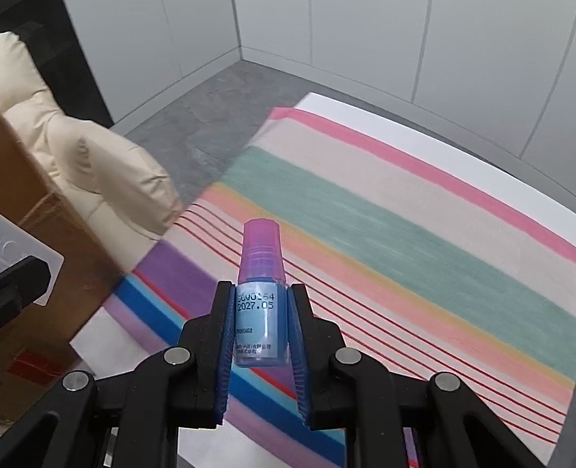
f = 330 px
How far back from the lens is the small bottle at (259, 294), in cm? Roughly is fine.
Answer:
roughly 11 centimeters
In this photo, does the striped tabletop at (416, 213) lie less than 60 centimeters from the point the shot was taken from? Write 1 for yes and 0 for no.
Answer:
1
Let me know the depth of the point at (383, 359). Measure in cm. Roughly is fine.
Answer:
roughly 31 centimeters
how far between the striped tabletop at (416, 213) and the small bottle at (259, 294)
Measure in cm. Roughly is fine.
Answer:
roughly 35 centimeters
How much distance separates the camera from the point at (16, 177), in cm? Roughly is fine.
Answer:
roughly 39 centimeters
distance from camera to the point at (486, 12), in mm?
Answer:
roughly 689 millimeters
